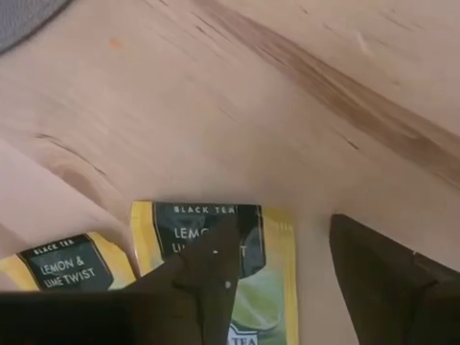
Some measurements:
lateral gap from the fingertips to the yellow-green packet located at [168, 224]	left: 4.6 centimeters
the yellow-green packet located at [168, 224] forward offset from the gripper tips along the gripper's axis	1.0 centimeters
